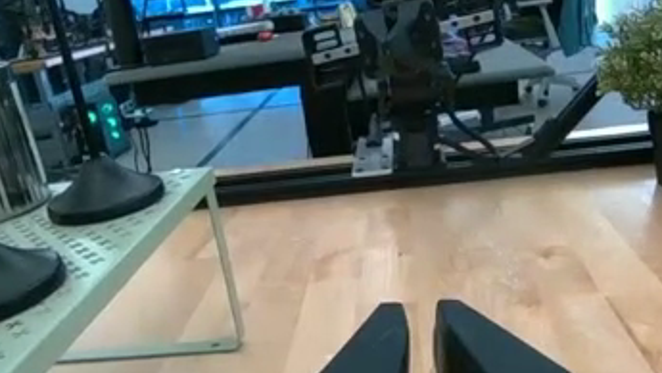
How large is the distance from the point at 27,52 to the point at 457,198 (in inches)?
141.68

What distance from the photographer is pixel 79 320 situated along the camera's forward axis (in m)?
0.26

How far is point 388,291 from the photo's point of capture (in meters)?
0.52

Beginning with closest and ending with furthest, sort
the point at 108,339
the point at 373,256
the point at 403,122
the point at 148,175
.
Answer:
the point at 148,175 → the point at 108,339 → the point at 373,256 → the point at 403,122

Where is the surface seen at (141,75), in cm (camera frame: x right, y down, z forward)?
(-32.7, -18.9, 109.6)

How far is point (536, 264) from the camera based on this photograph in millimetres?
524

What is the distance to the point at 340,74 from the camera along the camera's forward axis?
60.5cm

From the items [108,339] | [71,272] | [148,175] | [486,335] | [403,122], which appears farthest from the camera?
[403,122]

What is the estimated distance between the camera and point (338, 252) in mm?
607

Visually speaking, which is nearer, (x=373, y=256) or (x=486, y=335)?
(x=486, y=335)

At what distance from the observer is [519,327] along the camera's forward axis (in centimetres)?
43.7

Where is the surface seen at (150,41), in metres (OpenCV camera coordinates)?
(-0.307, -0.247, 1.087)

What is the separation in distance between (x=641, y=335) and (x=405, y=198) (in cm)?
35.2

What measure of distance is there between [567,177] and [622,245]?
19.3 cm

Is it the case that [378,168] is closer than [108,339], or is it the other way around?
[108,339]

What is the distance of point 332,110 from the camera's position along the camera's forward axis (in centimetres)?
105.5

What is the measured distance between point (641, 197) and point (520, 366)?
0.63 m

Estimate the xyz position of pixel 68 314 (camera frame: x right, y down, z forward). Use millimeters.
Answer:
(-105, 52, 251)

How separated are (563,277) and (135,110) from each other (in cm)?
86.9

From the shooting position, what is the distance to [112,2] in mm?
1046

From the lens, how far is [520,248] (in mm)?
557

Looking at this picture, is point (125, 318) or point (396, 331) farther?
point (125, 318)

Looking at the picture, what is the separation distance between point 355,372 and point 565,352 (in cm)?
36.7
